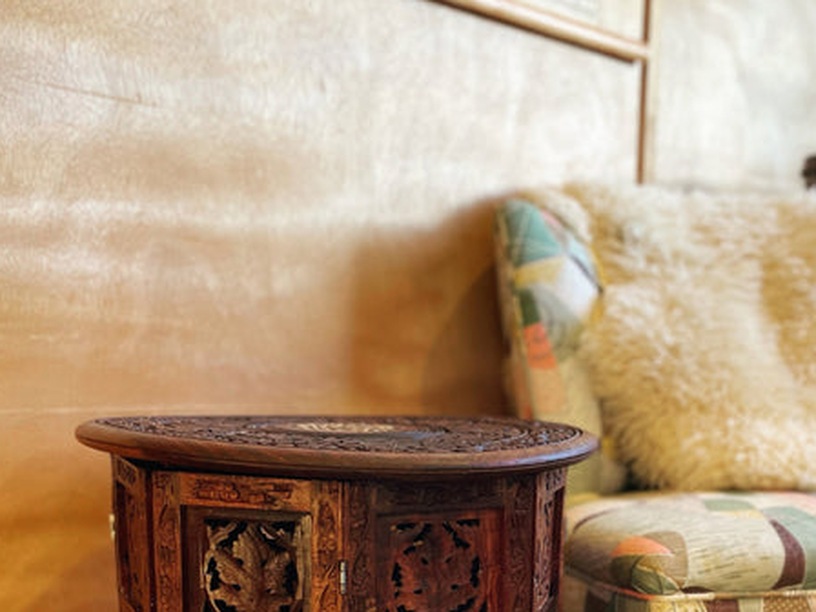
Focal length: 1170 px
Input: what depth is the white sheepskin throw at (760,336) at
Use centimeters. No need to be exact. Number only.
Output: 153
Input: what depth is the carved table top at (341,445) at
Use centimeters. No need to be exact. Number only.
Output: 94
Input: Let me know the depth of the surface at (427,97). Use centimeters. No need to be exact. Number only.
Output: 148
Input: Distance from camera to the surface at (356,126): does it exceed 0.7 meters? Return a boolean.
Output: true
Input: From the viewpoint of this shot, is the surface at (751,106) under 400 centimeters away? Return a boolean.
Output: true
